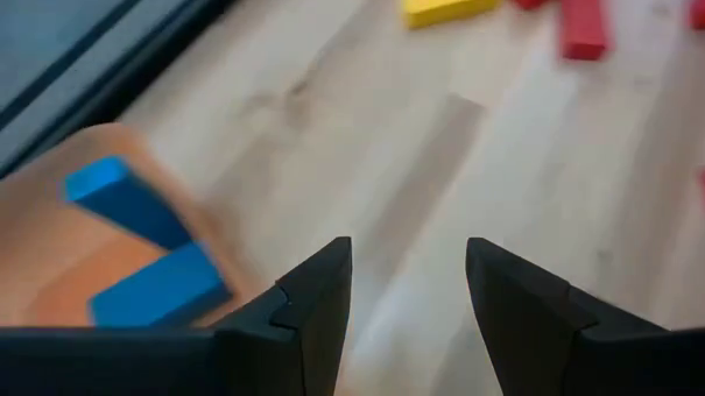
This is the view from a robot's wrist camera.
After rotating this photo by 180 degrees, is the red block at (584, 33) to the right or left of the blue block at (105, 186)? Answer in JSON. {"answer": "left"}
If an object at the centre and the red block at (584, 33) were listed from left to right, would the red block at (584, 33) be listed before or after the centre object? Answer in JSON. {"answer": "after"}
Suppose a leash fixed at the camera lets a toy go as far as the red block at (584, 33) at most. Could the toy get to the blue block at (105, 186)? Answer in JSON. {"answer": "yes"}
